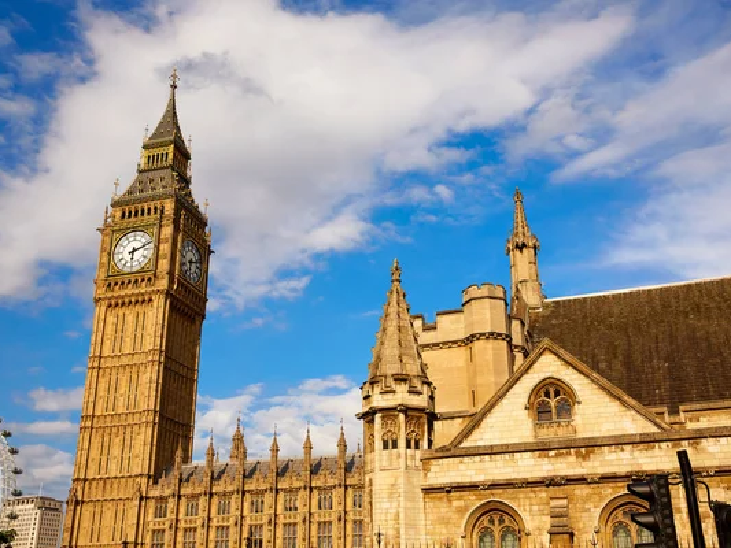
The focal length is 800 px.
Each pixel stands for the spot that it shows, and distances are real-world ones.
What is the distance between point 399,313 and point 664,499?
15.6m

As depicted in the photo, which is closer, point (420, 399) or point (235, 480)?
point (420, 399)

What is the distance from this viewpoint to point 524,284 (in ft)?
123

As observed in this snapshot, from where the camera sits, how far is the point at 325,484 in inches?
2866

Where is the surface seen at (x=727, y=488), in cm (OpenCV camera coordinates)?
(888, 527, 1964)

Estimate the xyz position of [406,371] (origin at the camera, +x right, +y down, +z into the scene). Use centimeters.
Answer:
(117, 280, 2288)

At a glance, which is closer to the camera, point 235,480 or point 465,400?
point 465,400

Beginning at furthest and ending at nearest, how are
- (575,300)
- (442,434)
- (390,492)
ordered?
(575,300), (442,434), (390,492)

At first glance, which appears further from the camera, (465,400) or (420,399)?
(465,400)

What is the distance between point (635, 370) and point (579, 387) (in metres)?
7.59

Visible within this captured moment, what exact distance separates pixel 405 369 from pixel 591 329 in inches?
500

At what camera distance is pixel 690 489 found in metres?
8.76

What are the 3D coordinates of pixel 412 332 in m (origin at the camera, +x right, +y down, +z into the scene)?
(1.39, 1.74, 23.99)

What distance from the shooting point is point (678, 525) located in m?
19.5

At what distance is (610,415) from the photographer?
21968 millimetres

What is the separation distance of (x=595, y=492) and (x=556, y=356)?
412cm

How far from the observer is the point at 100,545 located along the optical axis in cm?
7874

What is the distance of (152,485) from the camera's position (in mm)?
79762

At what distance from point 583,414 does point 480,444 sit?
299 centimetres

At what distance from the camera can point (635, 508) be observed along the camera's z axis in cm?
2017

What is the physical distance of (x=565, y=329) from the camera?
110 feet

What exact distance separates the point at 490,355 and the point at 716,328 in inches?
332

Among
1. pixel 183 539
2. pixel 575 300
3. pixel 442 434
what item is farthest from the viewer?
pixel 183 539
